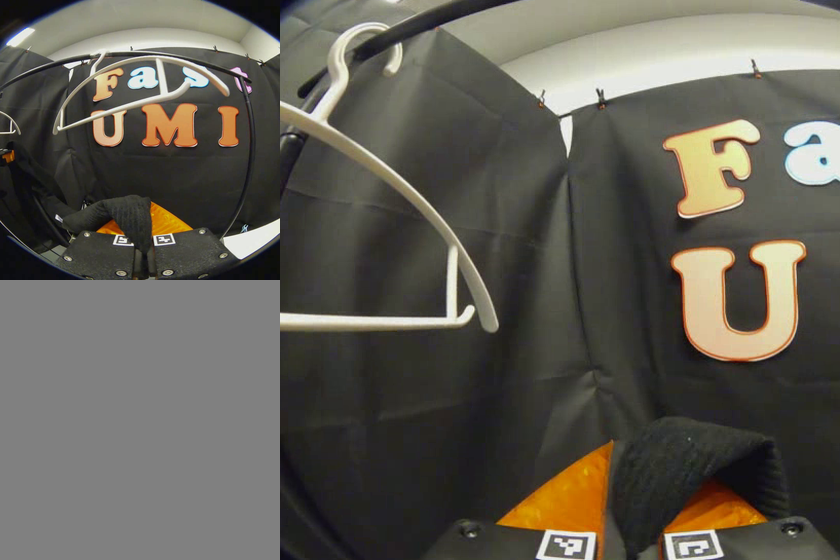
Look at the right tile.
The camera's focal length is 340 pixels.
farther from viewpoint point x=680, y=294 vs point x=556, y=150:
Point x=556, y=150
front-most of point x=774, y=353, point x=623, y=259:
Point x=774, y=353
point x=814, y=140 or point x=590, y=111 farther away:
Point x=590, y=111
range to point x=805, y=139:
0.59 metres
estimated 3D distance, point x=814, y=140 to point x=680, y=294:
0.60 metres
real distance point x=556, y=150 to point x=774, y=353:
0.94 metres
est. distance point x=623, y=259 to point x=805, y=139:
0.64 metres
